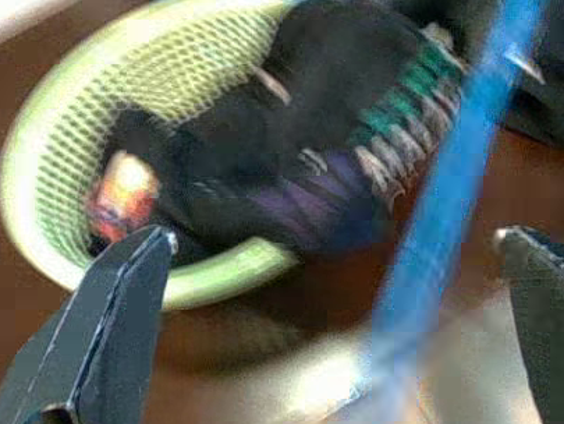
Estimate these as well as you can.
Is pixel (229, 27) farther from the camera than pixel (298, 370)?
Yep

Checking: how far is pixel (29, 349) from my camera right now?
Pixel (29, 349) sits about 7.7 cm away.

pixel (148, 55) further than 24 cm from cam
Yep

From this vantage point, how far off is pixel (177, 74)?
Close to 56.7 cm.

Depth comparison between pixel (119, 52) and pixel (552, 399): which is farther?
Pixel (119, 52) is further.

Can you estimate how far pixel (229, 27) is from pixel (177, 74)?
They're about 7.4 cm apart.

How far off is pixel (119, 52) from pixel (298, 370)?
They're about 34.6 cm apart.

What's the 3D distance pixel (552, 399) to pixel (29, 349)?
Estimated: 7.8 cm.

